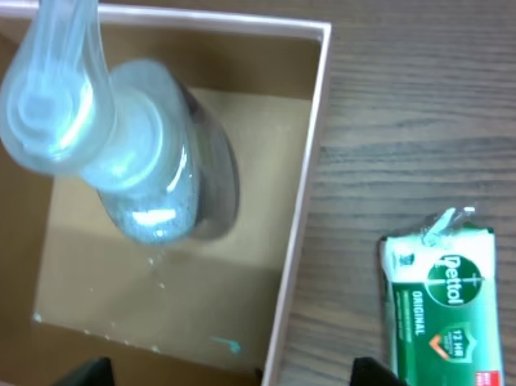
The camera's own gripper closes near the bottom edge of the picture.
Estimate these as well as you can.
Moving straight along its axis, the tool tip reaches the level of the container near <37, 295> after 0.19 m.
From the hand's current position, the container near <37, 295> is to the left.
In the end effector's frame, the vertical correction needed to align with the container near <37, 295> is 0.10 m down.
